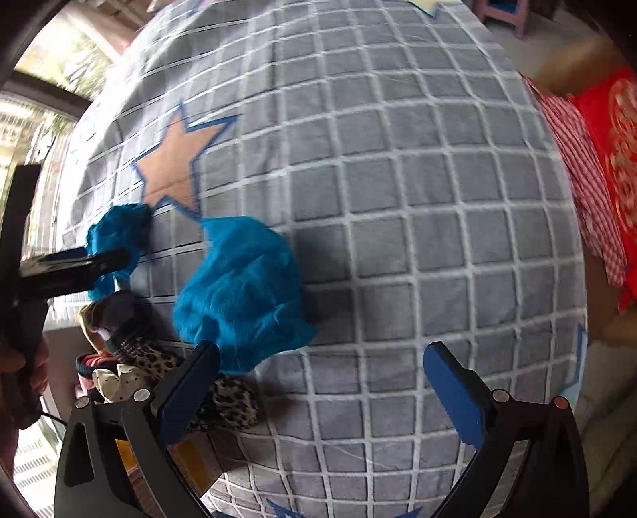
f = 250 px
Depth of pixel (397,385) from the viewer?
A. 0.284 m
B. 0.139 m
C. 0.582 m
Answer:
B.
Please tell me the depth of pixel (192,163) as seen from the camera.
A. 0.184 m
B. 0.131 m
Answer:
A.
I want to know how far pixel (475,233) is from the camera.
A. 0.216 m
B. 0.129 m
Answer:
B.
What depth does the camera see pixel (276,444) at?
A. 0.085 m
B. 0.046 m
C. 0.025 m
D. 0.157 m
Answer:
D.
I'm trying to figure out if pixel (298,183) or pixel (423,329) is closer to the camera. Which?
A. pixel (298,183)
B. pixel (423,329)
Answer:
B.
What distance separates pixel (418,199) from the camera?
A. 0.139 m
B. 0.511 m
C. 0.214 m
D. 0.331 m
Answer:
A.
